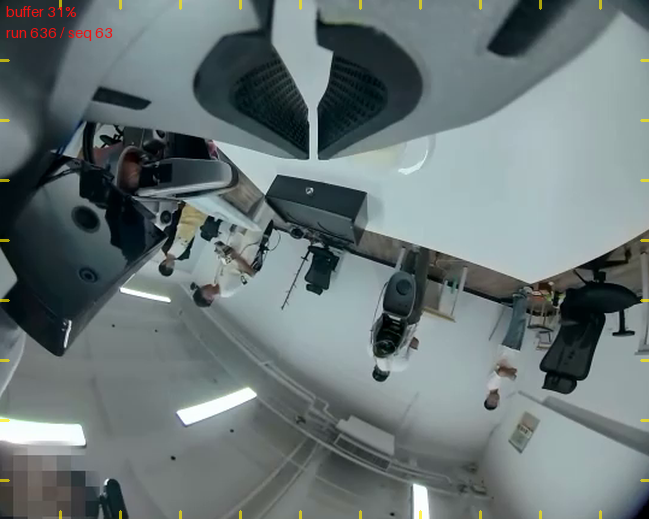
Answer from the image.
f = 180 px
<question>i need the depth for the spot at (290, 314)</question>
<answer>362 cm</answer>
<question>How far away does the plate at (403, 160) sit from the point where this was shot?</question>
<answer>24 cm</answer>
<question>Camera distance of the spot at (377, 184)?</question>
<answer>32 cm</answer>
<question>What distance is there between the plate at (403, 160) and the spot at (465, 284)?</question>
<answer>331 cm</answer>
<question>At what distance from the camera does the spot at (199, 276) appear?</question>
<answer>472 cm</answer>
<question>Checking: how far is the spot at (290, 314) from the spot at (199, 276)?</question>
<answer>327 cm</answer>
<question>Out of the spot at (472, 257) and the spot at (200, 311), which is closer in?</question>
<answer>The spot at (472, 257)</answer>
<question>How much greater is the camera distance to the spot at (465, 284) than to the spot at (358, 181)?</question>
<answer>229 cm</answer>
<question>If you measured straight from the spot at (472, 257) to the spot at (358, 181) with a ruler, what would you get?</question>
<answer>35 cm</answer>
